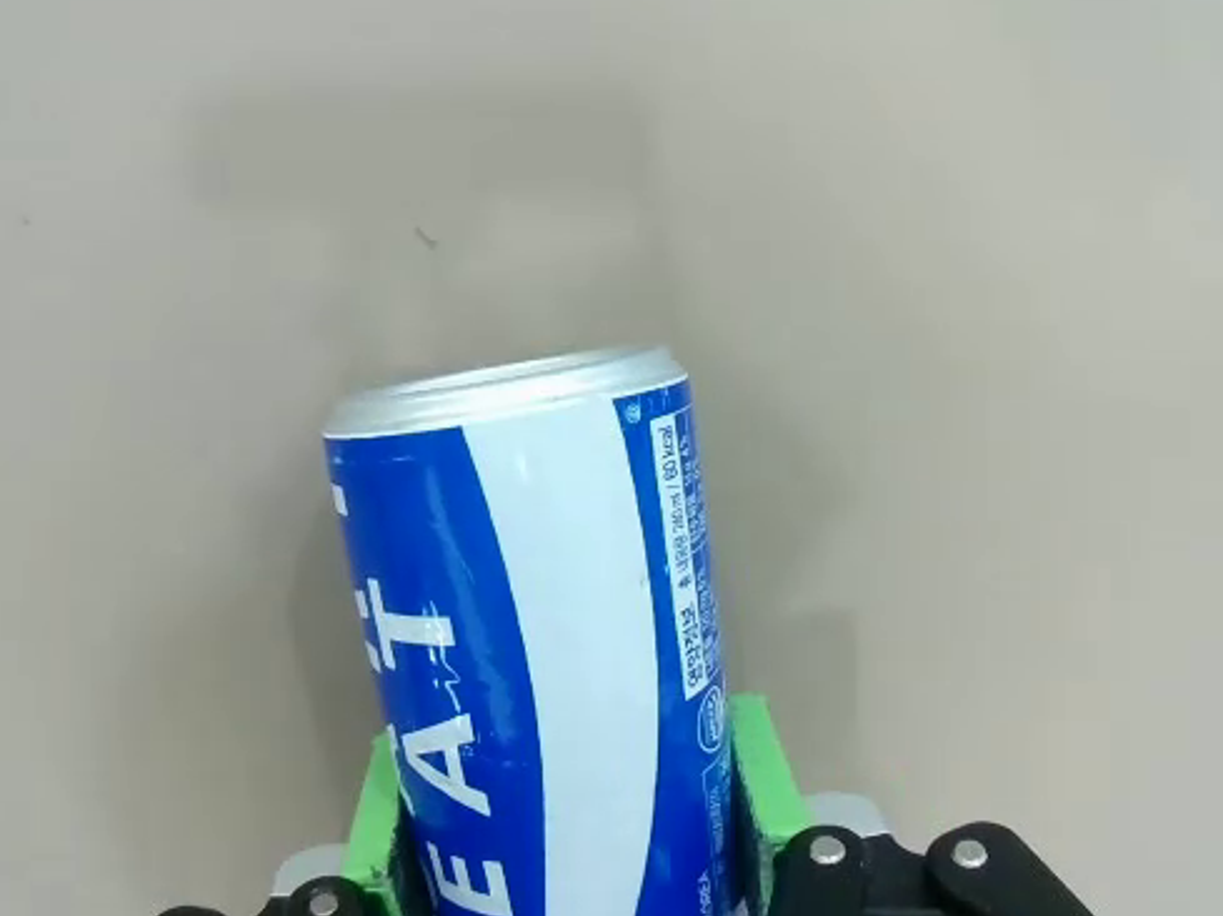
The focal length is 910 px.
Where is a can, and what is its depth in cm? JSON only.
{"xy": [518, 504], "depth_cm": 10.6}
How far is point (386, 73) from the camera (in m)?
0.140
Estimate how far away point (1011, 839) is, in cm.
9.9
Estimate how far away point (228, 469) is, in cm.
14.4
